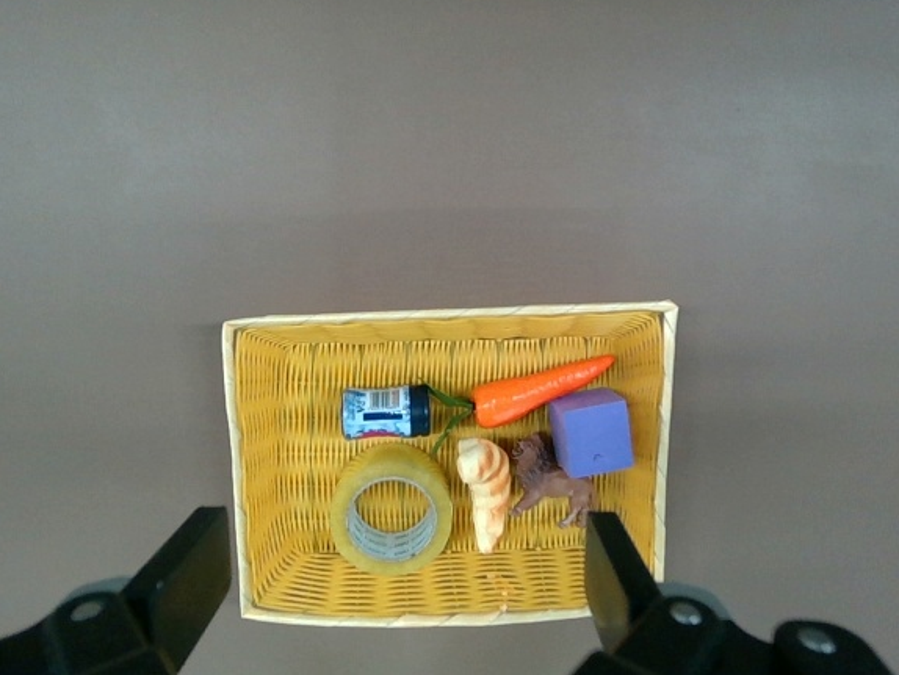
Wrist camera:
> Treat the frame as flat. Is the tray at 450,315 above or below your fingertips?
above
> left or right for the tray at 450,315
right
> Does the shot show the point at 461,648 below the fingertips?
yes
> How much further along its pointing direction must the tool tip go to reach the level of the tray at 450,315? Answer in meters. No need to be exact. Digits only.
0.35
